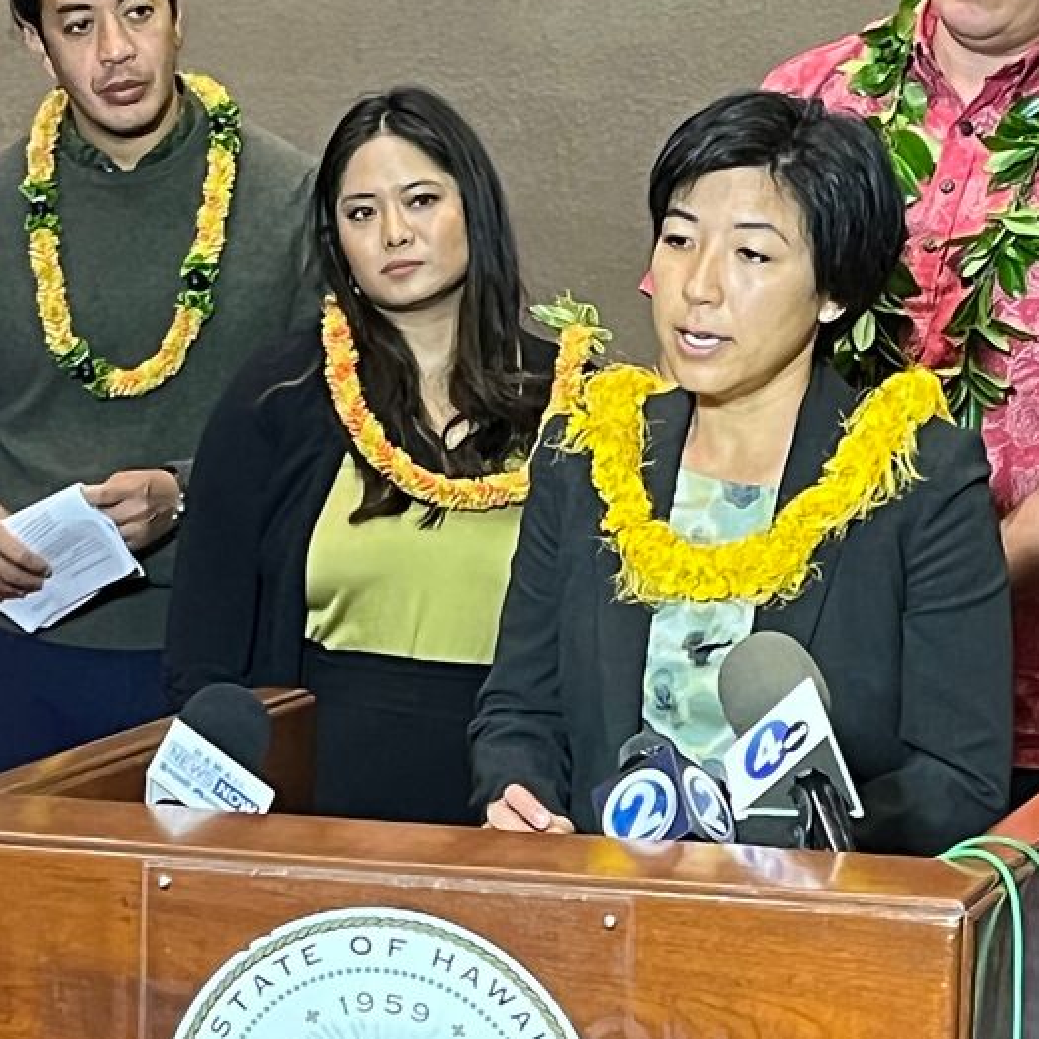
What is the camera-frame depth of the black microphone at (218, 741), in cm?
209.0
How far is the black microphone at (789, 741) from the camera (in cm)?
190.3
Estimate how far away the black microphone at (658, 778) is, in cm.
197.4
